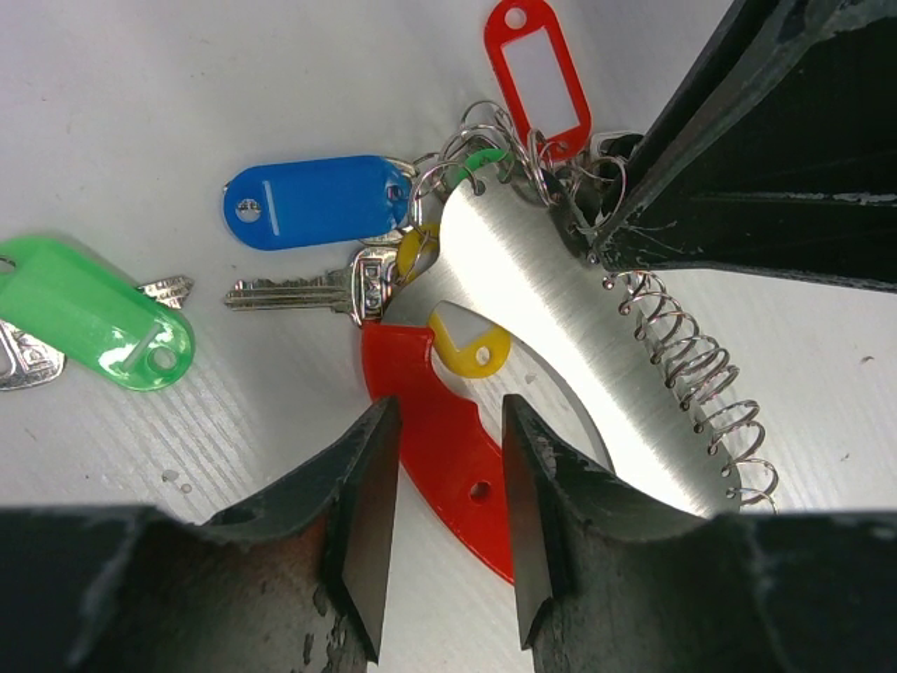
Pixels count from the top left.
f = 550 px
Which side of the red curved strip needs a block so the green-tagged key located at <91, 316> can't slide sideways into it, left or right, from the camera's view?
Left
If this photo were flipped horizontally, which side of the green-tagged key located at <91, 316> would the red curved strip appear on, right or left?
Left
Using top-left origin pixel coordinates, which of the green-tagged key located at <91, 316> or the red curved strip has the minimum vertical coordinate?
The green-tagged key
